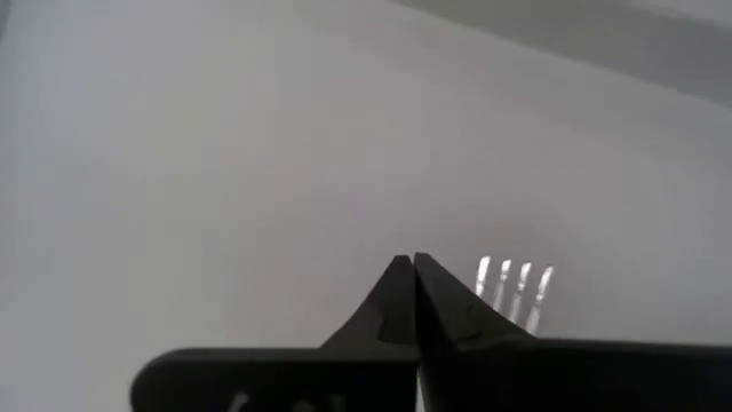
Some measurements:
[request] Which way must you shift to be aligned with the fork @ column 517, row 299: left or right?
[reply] right
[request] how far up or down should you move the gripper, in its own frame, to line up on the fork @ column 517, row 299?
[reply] down by 0.027 m
